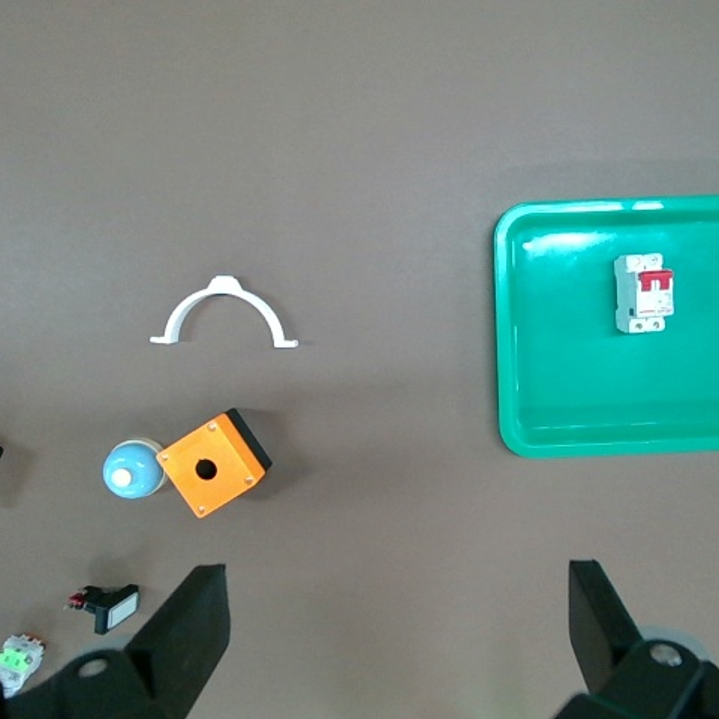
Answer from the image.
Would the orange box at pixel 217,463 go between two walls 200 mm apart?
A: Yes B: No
A
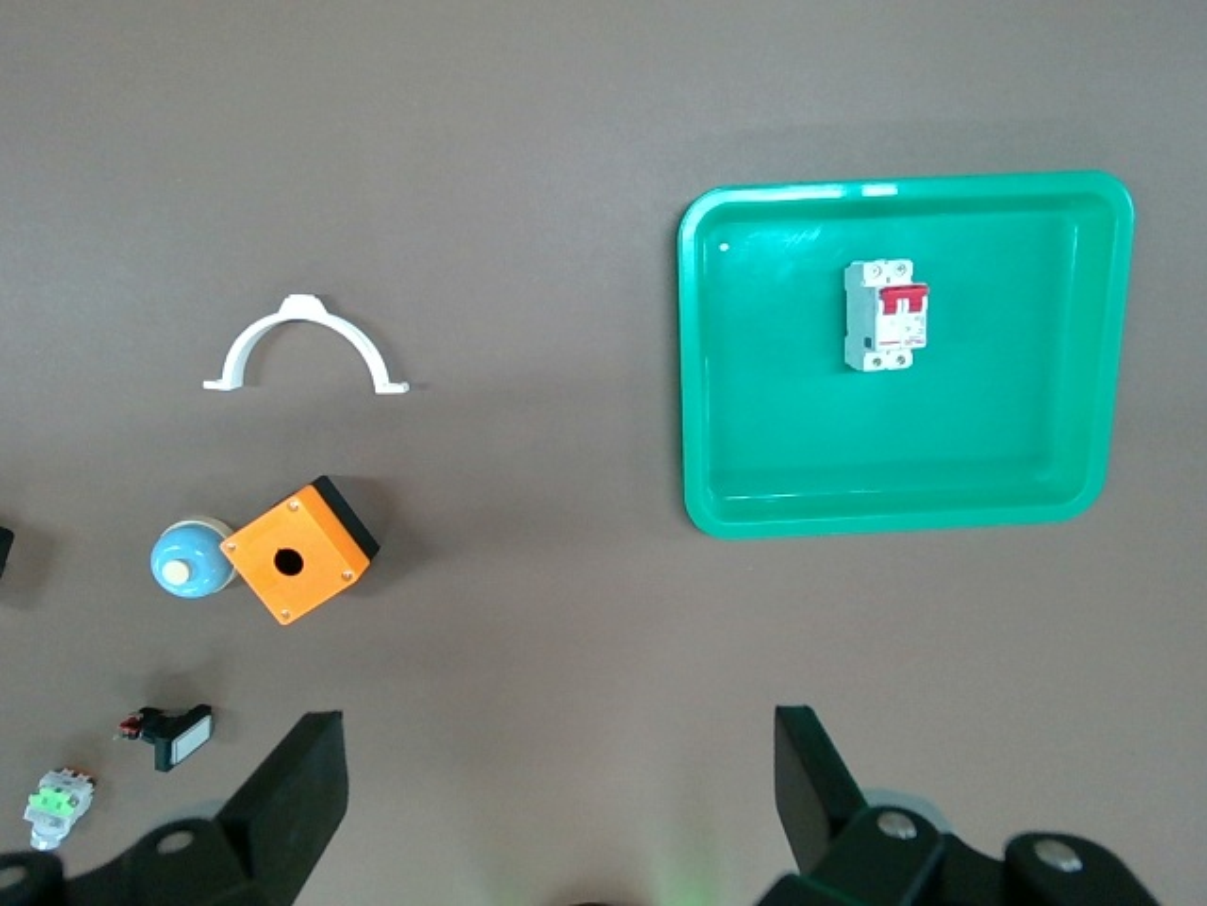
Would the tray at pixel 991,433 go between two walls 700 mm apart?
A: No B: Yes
B
